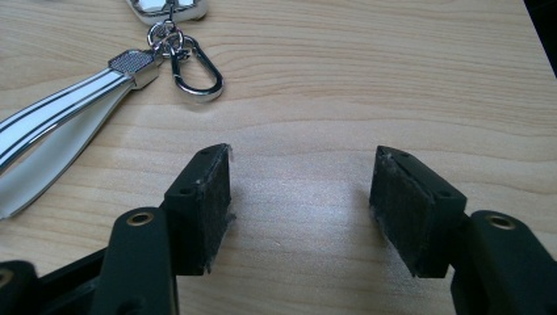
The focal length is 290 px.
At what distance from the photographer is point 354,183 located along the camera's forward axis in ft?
0.372

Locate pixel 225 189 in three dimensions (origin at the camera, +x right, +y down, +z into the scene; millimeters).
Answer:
(-17, 10, 92)

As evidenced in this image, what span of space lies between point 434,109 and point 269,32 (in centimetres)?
9.3

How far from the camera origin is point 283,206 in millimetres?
108

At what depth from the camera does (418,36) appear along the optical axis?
157 millimetres

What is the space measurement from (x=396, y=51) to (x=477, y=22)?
59mm

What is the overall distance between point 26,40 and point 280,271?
0.579 ft

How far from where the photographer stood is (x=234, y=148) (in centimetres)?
12.0

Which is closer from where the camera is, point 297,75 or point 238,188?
point 238,188

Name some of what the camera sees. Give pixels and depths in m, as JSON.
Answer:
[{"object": "white strap", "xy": [55, 131], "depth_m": 0.113}, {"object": "metal carabiner", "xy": [197, 72], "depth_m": 0.141}]

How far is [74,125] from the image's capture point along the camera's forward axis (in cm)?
11.5

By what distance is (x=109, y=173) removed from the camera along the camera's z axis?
0.113 metres

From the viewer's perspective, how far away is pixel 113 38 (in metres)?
0.152

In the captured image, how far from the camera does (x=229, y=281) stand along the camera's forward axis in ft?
0.313

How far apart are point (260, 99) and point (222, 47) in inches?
1.59

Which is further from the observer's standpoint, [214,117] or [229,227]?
[214,117]

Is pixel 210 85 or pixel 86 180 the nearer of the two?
pixel 86 180

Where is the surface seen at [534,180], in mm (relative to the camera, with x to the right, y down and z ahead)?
(105, 9, 115)
